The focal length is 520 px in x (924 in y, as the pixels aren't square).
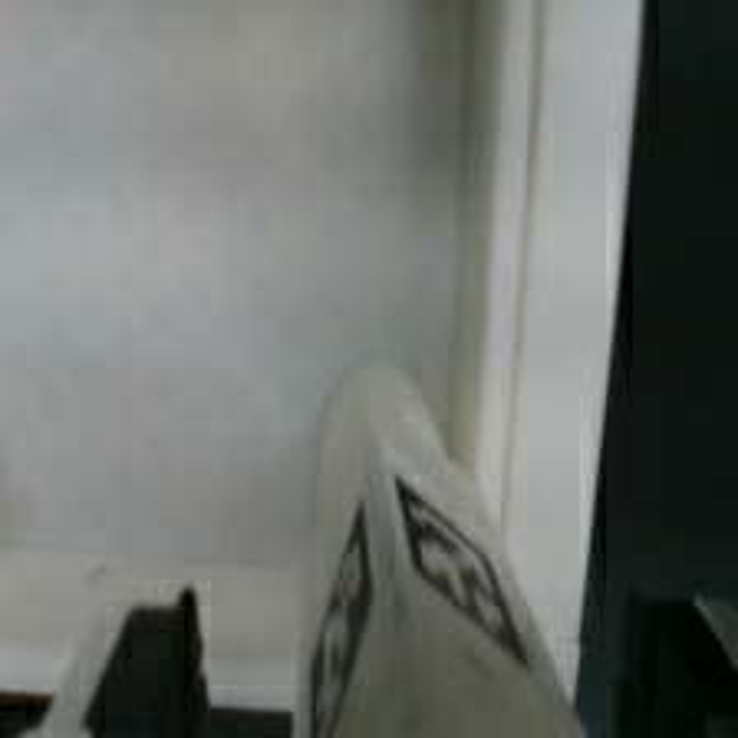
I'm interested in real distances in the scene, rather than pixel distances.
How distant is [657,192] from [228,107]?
11.6cm

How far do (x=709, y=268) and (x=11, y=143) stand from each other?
188 mm

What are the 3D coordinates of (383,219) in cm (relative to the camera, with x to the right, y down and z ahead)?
(0.3, -2.2, 13.9)

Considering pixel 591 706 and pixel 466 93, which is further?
pixel 591 706

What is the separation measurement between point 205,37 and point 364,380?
0.063m

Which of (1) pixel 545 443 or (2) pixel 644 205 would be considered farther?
(2) pixel 644 205

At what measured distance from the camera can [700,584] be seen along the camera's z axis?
0.162 m

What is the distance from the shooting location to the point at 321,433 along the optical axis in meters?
0.146

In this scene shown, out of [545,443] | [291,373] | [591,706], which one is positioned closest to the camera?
[545,443]

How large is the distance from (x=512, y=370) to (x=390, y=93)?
0.051m

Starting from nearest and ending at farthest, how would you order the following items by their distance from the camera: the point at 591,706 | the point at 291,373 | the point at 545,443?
the point at 545,443, the point at 291,373, the point at 591,706

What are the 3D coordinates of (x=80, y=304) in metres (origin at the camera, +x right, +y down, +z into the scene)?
(-0.077, -0.009, 0.136)

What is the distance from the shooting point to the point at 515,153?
11.3 cm

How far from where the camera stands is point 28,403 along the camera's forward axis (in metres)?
0.139

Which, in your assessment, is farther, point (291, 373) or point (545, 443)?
point (291, 373)

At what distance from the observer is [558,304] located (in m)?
0.117

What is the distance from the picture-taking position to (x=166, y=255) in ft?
0.447

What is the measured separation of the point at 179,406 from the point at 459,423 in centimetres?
7.5

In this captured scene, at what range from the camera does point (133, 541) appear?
146 millimetres

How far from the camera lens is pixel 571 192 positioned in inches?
4.49

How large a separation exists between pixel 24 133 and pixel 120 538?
0.064 m

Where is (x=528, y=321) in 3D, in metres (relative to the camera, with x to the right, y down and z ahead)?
(0.035, -0.005, 0.118)

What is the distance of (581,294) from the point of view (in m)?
0.118
